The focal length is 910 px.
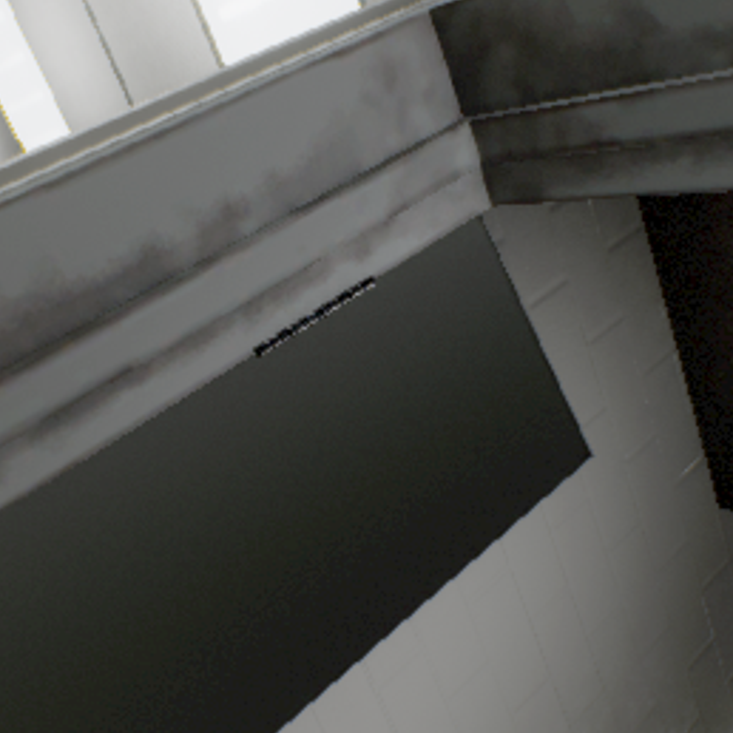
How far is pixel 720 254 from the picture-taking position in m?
2.48

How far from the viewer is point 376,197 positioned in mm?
1014

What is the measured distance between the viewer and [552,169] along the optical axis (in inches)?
41.4

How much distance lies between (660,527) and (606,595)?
0.29m

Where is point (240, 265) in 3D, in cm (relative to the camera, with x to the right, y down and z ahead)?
(-13, -10, 92)

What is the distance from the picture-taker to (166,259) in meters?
0.90

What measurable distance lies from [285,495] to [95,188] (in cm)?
38

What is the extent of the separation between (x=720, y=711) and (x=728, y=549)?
1.84 feet

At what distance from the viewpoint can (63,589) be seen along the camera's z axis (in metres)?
0.87

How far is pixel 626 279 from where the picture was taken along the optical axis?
8.54 ft

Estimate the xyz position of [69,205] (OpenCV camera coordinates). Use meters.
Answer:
(-0.28, -0.15, 0.84)

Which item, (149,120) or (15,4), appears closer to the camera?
(149,120)

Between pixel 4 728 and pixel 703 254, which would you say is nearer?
pixel 4 728

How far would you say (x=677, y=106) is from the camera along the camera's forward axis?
0.87 m

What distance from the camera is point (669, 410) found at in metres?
2.78

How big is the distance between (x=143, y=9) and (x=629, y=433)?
2811 millimetres

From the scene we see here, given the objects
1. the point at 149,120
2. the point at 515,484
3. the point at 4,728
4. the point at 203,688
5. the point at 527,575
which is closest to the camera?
the point at 4,728

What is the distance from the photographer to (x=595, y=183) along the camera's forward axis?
1.02 metres

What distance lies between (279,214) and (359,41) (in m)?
0.22

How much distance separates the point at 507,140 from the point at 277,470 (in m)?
0.46

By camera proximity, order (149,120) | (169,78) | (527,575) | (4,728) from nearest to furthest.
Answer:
(4,728) < (149,120) < (527,575) < (169,78)

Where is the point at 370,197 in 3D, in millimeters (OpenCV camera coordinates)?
(3, -189, 1009)

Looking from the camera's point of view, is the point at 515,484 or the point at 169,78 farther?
the point at 169,78
